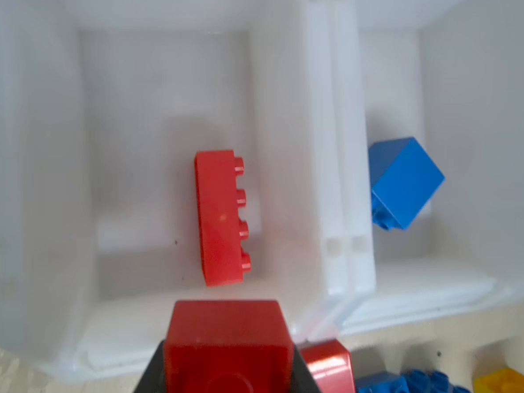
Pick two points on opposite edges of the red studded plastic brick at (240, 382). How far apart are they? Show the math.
True size ≈ 2.9 cm
Edges: (166, 382), (289, 382)
Size in pixels = 289 - 166 = 123 px
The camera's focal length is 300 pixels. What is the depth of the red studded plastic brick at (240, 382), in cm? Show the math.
Depth = focal length · true size / size in pixels = 300 · 2.9 / 123 = 7.1 cm
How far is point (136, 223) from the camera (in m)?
0.173
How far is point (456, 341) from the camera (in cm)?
21.1
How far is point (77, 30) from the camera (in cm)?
16.5
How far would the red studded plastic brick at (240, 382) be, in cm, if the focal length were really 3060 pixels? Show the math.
Depth = focal length · true size / size in pixels = 3060 · 2.9 / 123 = 72.1 cm
